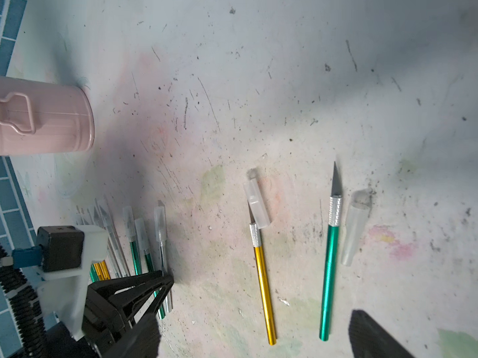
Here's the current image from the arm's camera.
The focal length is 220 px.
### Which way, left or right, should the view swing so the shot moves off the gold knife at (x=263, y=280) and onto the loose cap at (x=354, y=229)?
right

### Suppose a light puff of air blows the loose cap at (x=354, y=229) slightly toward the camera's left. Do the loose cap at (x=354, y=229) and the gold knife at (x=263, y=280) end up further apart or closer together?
closer together

